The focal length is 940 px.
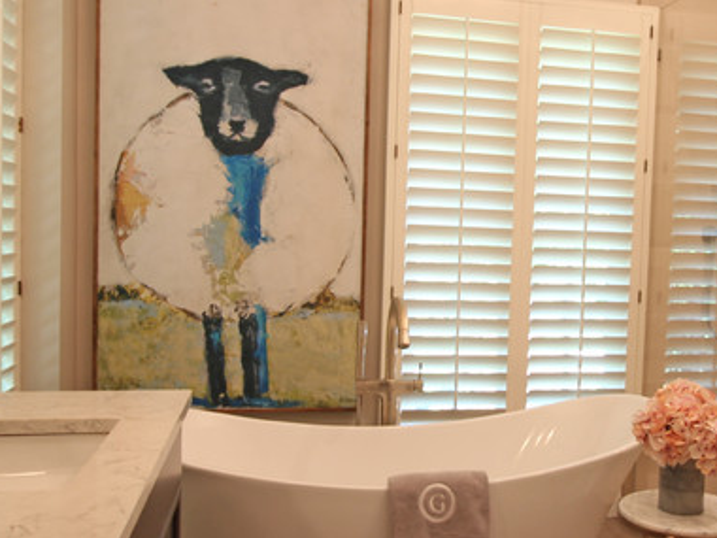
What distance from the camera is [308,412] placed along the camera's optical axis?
368cm

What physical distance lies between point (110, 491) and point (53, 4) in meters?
2.40

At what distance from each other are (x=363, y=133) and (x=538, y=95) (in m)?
0.71

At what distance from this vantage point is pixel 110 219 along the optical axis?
354cm

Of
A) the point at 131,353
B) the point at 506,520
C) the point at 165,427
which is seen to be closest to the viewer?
the point at 165,427

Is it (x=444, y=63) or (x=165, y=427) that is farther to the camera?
(x=444, y=63)

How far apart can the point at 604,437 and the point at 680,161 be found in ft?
3.77

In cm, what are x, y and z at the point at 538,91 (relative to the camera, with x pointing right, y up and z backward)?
(72, 70, -364)

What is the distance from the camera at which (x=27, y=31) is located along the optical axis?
3.45m

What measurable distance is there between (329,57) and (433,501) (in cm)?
179

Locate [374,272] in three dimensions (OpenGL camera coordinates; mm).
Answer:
(79, -15, -3684)

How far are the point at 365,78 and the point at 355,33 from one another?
0.17 meters

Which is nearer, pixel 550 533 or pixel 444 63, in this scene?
pixel 550 533

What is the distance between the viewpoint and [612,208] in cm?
370

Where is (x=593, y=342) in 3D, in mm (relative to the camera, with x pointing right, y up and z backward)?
(966, -300, -3724)

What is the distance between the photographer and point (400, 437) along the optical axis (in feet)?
10.7

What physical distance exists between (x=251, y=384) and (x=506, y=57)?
5.21 feet

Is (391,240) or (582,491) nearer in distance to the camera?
(582,491)

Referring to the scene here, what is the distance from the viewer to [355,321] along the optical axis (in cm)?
365

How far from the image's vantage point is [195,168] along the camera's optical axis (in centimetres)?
355

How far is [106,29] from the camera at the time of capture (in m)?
3.50

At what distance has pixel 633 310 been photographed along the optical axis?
3733 millimetres

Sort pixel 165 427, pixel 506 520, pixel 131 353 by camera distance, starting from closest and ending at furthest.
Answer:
pixel 165 427
pixel 506 520
pixel 131 353
